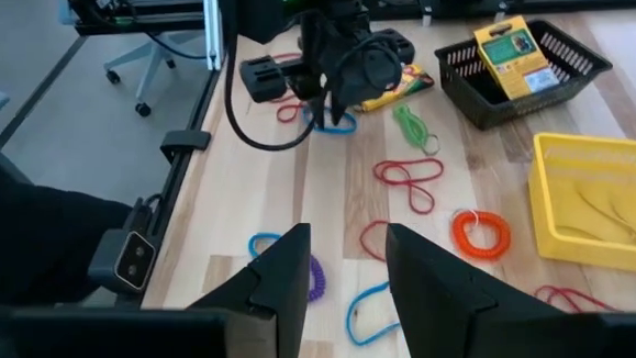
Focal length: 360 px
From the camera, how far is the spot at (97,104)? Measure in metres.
1.852
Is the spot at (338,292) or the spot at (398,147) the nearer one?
spot at (338,292)
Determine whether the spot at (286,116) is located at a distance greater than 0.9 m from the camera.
nope
